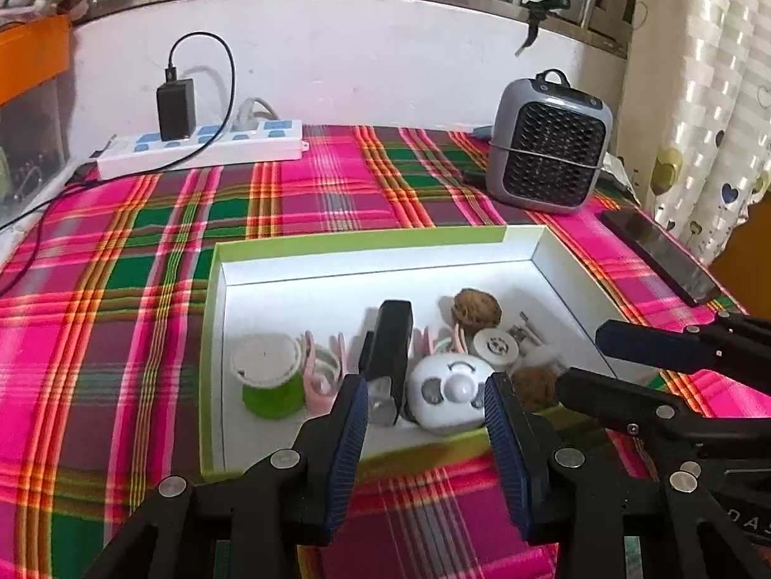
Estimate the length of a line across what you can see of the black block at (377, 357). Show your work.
Physical size ≈ 2.4 cm
Edge pixels: (361, 356), (408, 361)
Size in the image = sqrt((408 - 361)^2 + (361 - 356)^2) = 47 px
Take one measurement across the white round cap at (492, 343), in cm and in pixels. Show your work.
Physical size ≈ 2.7 cm
Edge pixels: (477, 332), (515, 362)
Size in the image = sqrt((515 - 477)^2 + (362 - 332)^2) = 48 px
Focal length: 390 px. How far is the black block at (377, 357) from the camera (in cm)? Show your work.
Distance from the camera = focal length * physical size / size in the image = 390 * 2.4 / 47 = 19.9 cm
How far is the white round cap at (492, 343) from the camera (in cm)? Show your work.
Distance from the camera = focal length * physical size / size in the image = 390 * 2.7 / 48 = 21.9 cm
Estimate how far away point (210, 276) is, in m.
0.192
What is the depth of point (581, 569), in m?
0.047
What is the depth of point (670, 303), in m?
0.314
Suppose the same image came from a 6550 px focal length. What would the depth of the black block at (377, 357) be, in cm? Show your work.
Distance from the camera = focal length * physical size / size in the image = 6550 * 2.4 / 47 = 334.5 cm
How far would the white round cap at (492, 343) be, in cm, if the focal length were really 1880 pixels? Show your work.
Distance from the camera = focal length * physical size / size in the image = 1880 * 2.7 / 48 = 105.8 cm
